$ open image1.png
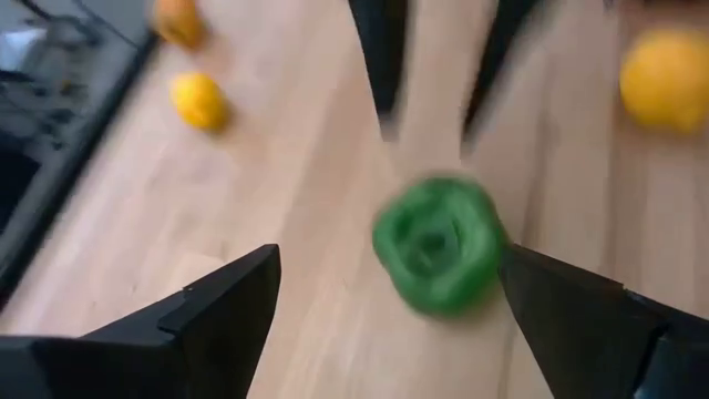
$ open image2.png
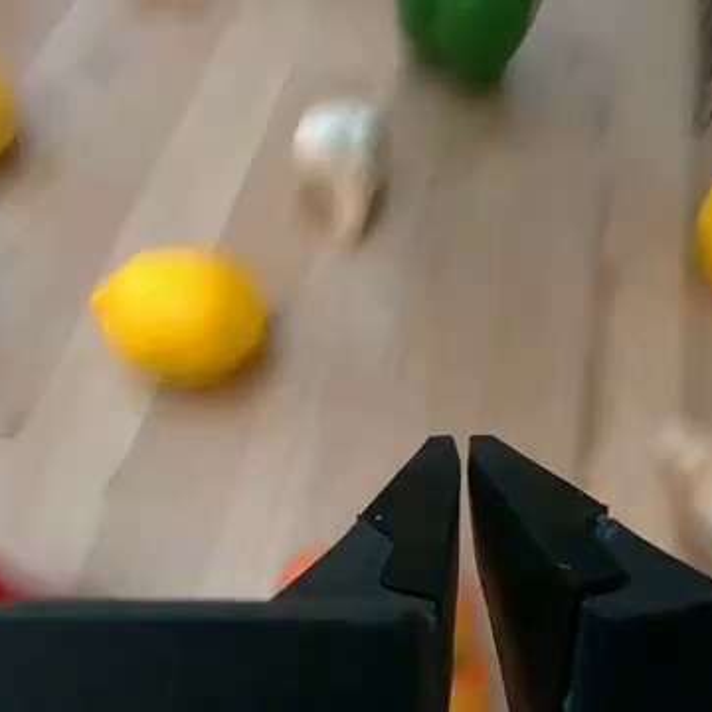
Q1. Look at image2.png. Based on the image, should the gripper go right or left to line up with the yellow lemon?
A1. left

